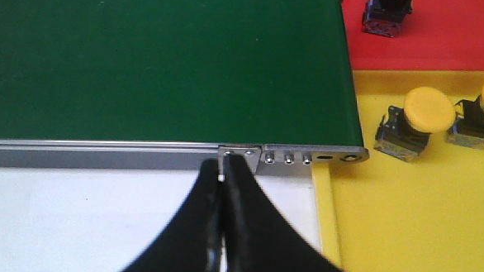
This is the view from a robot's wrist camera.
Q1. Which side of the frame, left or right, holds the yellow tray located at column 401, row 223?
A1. right

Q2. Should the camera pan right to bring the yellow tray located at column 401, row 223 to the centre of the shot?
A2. yes

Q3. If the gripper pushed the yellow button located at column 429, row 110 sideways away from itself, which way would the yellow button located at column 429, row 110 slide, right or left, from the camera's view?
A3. right

